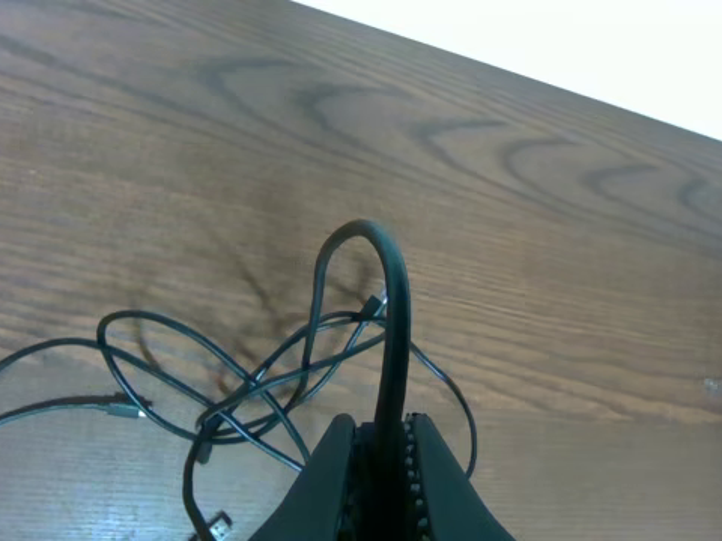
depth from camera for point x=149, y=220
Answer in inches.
15 in
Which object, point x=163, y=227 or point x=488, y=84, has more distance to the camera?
point x=488, y=84
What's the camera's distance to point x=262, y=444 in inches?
15 in
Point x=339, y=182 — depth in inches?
17 in
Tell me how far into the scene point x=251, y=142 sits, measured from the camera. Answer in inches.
17 in
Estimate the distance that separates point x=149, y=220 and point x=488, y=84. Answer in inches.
14 in
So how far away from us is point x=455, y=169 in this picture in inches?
19 in
